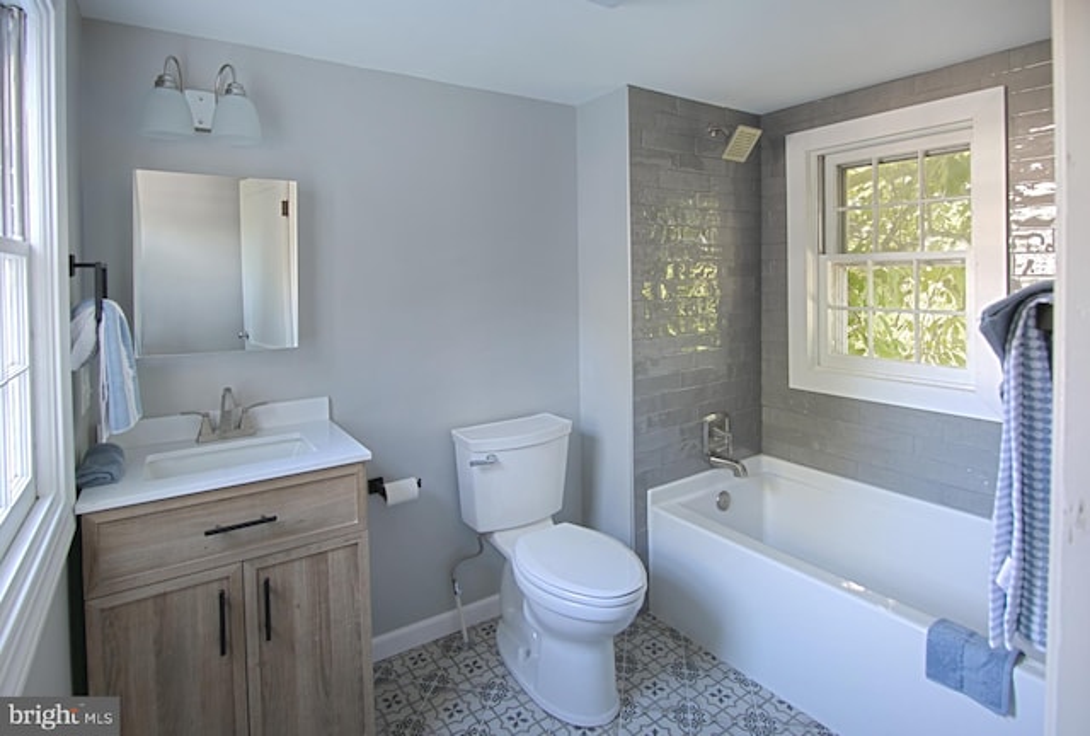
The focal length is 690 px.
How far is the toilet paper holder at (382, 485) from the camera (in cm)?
252.0
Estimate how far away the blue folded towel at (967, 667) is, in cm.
185.9
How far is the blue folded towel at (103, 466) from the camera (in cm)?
177.1
